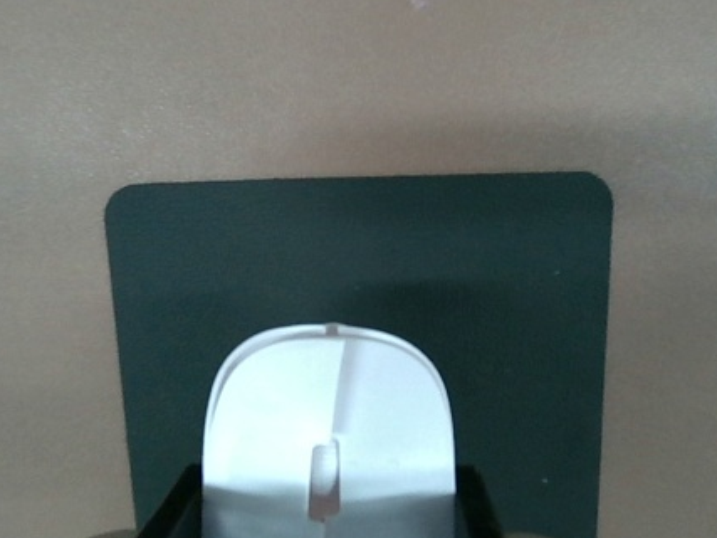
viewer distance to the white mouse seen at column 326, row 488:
5.3 inches
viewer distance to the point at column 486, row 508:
5.4 inches
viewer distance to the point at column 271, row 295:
8.5 inches
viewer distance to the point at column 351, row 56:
8.0 inches
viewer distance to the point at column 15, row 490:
8.9 inches
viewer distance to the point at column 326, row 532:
5.3 inches
